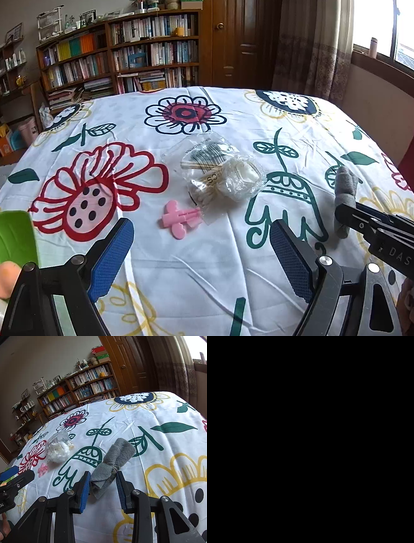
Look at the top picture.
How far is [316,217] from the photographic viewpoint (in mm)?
187

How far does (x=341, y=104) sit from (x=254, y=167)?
1481 mm

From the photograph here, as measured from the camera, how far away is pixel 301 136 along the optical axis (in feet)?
1.00

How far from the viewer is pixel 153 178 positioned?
0.731ft

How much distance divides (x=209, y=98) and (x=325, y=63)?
1.34 metres

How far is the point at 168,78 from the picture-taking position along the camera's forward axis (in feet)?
5.26

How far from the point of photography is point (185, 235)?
0.566ft

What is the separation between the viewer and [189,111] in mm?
349

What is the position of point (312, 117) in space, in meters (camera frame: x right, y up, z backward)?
(0.233, 0.110, -0.366)

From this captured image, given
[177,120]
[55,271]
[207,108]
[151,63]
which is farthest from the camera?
[151,63]

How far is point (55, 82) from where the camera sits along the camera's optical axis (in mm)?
1324

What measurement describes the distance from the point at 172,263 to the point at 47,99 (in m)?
2.15

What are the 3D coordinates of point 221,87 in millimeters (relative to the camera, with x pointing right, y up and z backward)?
(150, 837, -1856)

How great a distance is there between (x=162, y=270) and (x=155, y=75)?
1732 millimetres

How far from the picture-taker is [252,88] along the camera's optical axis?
192.0 centimetres

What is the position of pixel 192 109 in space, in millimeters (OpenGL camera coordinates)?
(-28, 113, -357)

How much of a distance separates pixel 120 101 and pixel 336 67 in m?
1.48

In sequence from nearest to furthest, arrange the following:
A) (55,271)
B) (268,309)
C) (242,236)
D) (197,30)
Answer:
1. (55,271)
2. (268,309)
3. (242,236)
4. (197,30)

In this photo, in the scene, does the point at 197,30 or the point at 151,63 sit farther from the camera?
the point at 151,63

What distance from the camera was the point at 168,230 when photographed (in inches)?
6.90

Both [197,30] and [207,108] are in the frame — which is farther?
[197,30]

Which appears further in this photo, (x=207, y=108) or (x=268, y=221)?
(x=207, y=108)

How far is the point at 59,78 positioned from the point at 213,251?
210.3cm
